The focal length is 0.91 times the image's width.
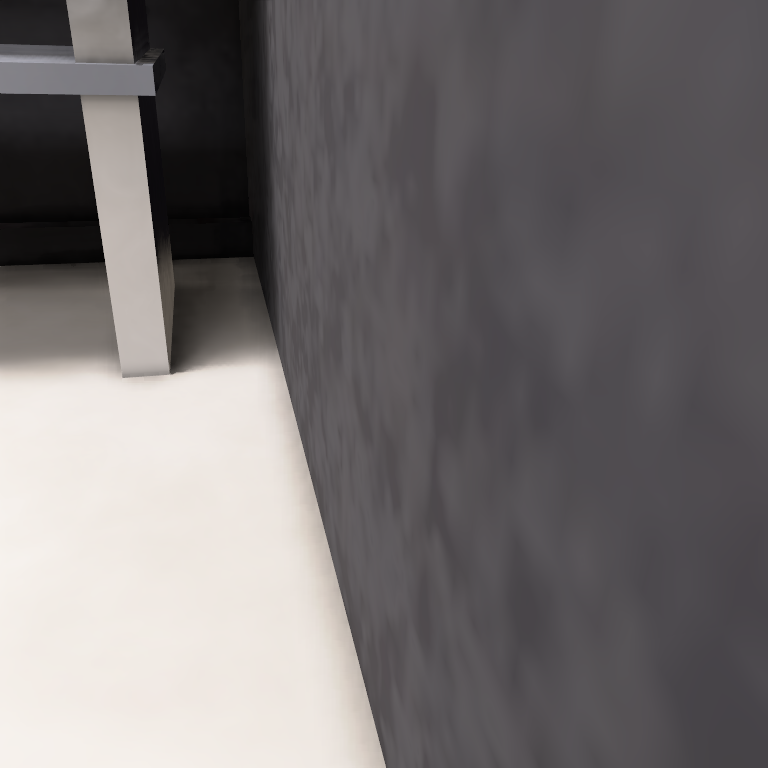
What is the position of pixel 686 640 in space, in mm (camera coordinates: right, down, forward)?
(60, 51, 141)

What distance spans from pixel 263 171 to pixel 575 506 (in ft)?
3.098

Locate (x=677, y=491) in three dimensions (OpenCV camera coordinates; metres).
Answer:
(0.058, 0.021, 0.140)

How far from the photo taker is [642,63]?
0.460ft

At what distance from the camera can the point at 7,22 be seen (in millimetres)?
1206

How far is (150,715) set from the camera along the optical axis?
489 millimetres

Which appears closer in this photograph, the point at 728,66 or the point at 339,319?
the point at 728,66

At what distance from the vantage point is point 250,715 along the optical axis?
492mm

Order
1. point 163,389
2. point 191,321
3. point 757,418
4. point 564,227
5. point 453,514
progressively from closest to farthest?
point 757,418, point 564,227, point 453,514, point 163,389, point 191,321

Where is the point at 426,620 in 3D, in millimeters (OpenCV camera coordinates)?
(20, 112, 334)

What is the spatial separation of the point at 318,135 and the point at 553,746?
44.7 cm

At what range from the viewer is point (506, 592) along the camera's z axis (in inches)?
9.15

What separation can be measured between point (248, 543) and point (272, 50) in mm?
539

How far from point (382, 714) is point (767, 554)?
1.294 feet

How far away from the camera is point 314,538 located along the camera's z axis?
2.168 ft

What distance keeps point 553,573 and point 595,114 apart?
0.120 m

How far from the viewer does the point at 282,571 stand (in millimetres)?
620

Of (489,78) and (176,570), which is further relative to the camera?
(176,570)

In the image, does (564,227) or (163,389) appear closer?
(564,227)

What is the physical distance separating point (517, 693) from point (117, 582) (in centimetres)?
46.4

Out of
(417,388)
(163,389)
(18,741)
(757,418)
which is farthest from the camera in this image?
(163,389)

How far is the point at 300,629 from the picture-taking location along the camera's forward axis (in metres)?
0.562

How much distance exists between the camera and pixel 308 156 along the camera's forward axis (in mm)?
587
